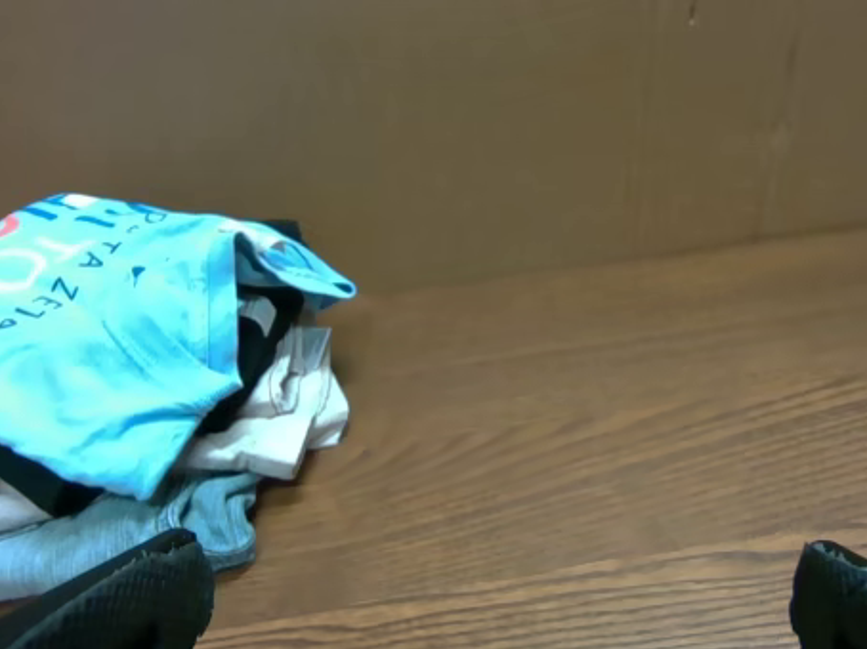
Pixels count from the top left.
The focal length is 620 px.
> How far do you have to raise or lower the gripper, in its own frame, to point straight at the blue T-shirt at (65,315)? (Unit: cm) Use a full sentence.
The TCP, moving up or down in the gripper frame to center on the blue T-shirt at (65,315), needs to go 6.6 centimeters down.
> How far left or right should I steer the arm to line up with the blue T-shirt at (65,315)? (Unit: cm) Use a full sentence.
The lateral shift required before the jaws line up with the blue T-shirt is 24.8 centimeters left.
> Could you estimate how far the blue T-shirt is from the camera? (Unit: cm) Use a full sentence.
The distance between the lens and the blue T-shirt is 34.9 centimeters.
